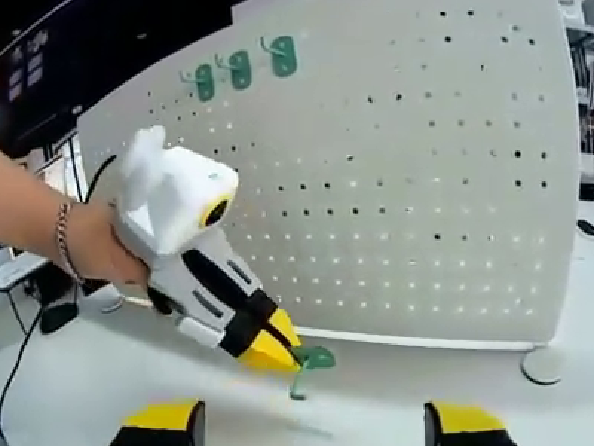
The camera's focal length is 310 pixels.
Give me the range from the camera to the spot at pixel (477, 360). (in centimeters)
Answer: 26.3
Which is farther from the spot the photo was taken from, the spot at pixel (149, 243) or the spot at pixel (493, 439)?
Answer: spot at pixel (149, 243)
Estimate the distance that separates the spot at pixel (193, 139) and the spot at pixel (477, 360). (in centimeters)
Answer: 40.6
Depth comparison between the spot at pixel (461, 150) and the spot at pixel (288, 375): which is farther?
Answer: spot at pixel (288, 375)
Is the spot at pixel (193, 139) in front of the spot at pixel (248, 60), as seen from the camera? (Y/N)
Answer: N
